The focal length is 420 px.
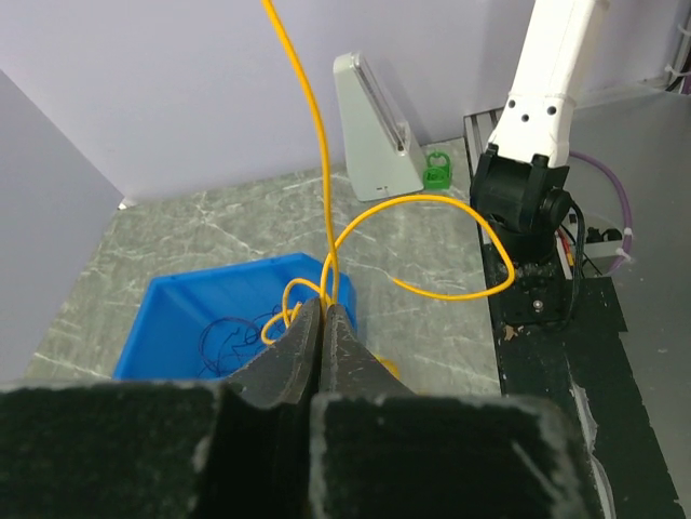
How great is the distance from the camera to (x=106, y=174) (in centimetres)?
85.2

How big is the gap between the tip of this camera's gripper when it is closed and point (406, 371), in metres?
0.34

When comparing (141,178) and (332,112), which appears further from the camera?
(141,178)

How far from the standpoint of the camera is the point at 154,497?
29mm

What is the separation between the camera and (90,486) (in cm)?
3.0

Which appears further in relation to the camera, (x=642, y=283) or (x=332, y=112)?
(x=332, y=112)

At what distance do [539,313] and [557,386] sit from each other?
0.08m

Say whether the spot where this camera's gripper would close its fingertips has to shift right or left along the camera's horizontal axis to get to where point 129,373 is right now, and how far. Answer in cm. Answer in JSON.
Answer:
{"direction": "left", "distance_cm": 22.3}

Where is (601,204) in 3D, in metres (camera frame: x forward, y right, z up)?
(0.511, 0.315, 0.070)

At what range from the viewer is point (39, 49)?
25.86 inches

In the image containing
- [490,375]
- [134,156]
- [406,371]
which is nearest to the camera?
[490,375]

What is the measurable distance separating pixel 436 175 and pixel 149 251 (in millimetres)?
512

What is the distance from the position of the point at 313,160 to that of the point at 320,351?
2.315ft

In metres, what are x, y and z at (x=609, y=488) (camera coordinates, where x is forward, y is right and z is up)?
(0.343, 0.218, -0.185)

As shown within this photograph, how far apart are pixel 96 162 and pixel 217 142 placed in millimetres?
265

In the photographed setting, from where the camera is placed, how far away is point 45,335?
697mm

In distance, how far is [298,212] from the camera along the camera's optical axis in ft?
2.25

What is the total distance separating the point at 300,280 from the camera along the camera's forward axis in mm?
481

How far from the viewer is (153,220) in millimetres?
808

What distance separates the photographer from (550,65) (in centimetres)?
35.0

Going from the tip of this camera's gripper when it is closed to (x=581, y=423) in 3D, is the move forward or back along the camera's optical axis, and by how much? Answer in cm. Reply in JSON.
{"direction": "forward", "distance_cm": 22.8}

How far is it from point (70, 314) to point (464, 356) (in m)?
0.65

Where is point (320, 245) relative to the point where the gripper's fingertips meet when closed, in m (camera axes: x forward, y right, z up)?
(0.474, -0.029, 0.041)

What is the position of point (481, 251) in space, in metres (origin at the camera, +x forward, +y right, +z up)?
(0.530, 0.172, 0.014)

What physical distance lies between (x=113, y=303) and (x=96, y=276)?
0.10 metres

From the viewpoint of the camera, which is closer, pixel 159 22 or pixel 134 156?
pixel 159 22

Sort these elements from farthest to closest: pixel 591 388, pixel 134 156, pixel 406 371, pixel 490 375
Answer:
1. pixel 134 156
2. pixel 406 371
3. pixel 490 375
4. pixel 591 388
